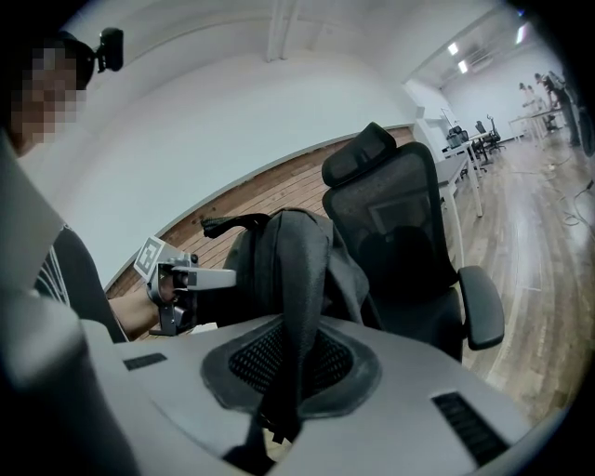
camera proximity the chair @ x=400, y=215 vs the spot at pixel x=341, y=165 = The chair @ x=400, y=215
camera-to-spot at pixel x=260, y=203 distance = 41.8 in
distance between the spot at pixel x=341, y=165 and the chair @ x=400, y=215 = 13.0 in
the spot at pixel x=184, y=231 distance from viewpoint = 35.7 in
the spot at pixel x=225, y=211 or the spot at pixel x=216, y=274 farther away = The spot at pixel x=225, y=211
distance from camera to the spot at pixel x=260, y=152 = 36.7 in
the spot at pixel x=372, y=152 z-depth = 18.4 in
